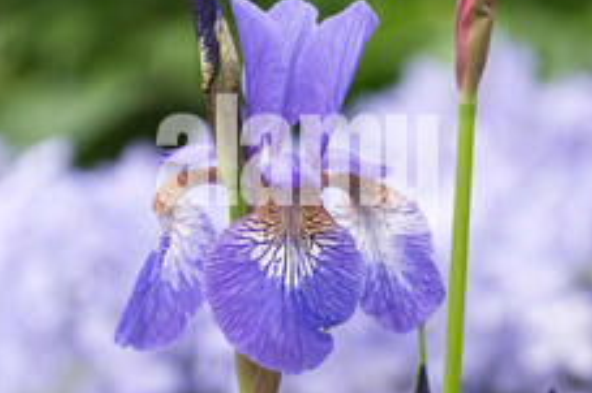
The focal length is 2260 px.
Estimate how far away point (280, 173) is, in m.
0.41
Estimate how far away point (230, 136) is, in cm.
40.3
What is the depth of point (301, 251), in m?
0.40
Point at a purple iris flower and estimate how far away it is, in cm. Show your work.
Position in the image: (288, 214)
Edge pixels: (259, 363), (314, 9)
Size in the image = sqrt((314 - 259)^2 + (363 - 9)^2) = 358 px
Actual size ≈ 6.6 cm
Distance = focal length * actual size / size in the image = 2260 * 6.6 / 358 = 41.7 cm
